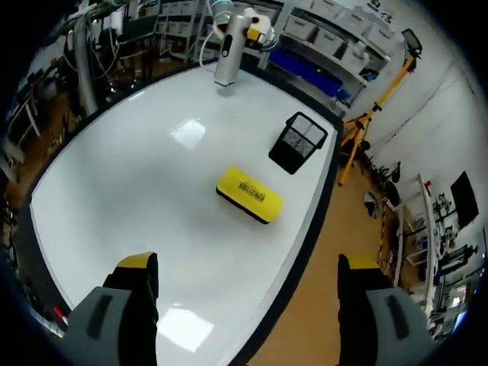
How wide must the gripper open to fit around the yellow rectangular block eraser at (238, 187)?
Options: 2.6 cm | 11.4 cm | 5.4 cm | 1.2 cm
5.4 cm
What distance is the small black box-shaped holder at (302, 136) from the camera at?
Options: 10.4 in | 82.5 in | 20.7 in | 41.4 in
10.4 in
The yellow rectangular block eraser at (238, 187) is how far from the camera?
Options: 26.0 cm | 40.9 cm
26.0 cm
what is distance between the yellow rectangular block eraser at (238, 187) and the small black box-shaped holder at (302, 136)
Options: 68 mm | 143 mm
143 mm
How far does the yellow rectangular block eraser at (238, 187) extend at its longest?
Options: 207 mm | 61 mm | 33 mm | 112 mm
112 mm
